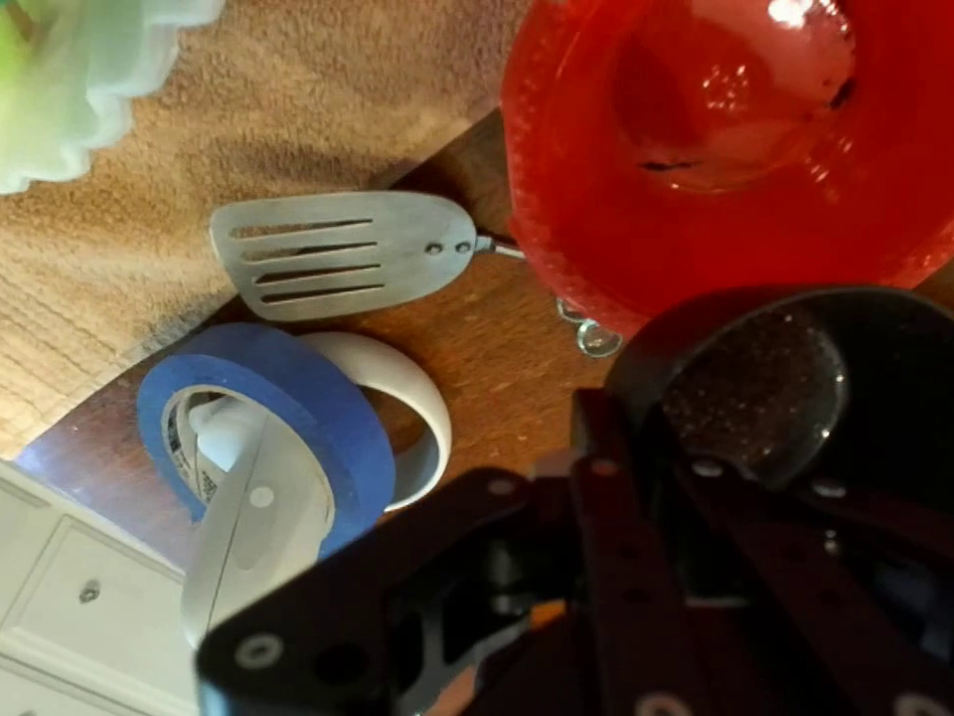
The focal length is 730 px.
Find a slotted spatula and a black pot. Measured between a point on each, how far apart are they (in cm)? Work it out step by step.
Slotted spatula: pixel (344, 255), depth ≈ 25.2 cm
Black pot: pixel (924, 397), depth ≈ 16.8 cm
Gap in the image plane ≈ 15.6 cm
Depth gap = 25.2 - 16.8 = 8.4 cm
Straight-line distance = sqrt(gap in the image plane^2 + depth gap^2) = sqrt(15.6^2 + 8.4^2) = 17.7 cm
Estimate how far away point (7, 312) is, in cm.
29.7
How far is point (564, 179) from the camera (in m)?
0.219
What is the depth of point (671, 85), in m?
0.233
